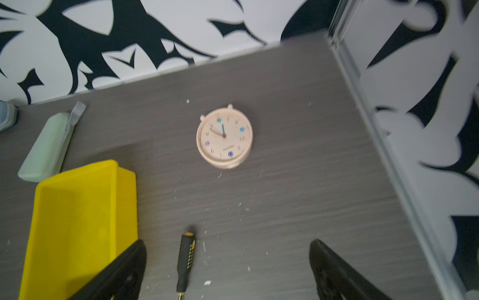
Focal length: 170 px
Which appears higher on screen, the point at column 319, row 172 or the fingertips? the point at column 319, row 172
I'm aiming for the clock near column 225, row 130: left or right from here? left
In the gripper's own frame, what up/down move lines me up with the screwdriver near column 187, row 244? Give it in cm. down: 20.1 centimetres
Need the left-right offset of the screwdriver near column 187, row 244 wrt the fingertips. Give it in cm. left: 8.2 centimetres
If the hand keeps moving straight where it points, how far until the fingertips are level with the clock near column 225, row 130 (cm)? 28.4 centimetres
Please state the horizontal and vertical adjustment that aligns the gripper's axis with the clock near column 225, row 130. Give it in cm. left: 1.2 centimetres, down: 4.3 centimetres
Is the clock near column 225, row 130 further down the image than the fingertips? no
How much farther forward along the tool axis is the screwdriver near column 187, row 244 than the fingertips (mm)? 145 millimetres
